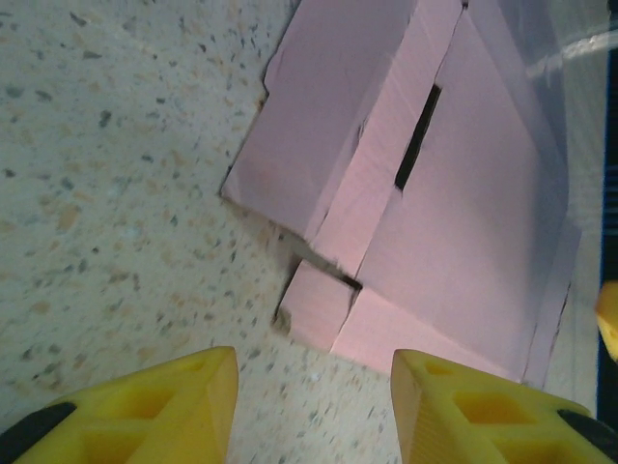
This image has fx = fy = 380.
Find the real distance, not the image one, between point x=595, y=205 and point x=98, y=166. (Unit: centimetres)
62.2
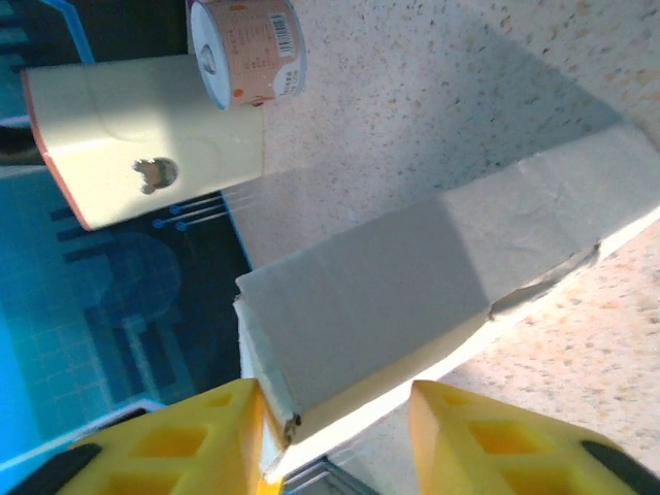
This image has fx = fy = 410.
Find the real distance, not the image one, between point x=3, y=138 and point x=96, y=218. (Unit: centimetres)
10.7
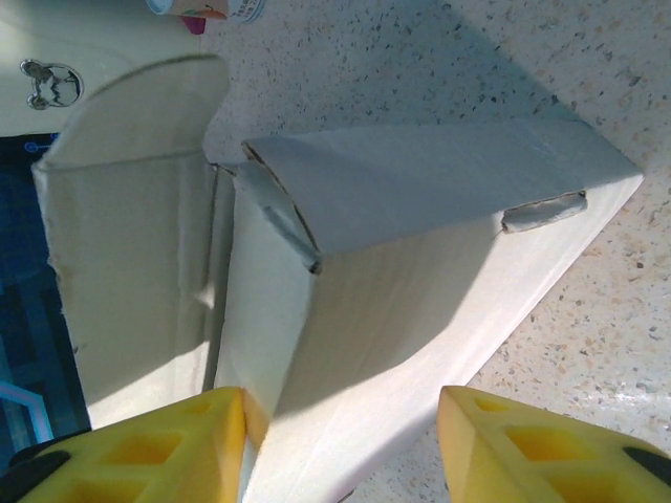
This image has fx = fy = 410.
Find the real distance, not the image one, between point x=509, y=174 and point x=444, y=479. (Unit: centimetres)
20.4
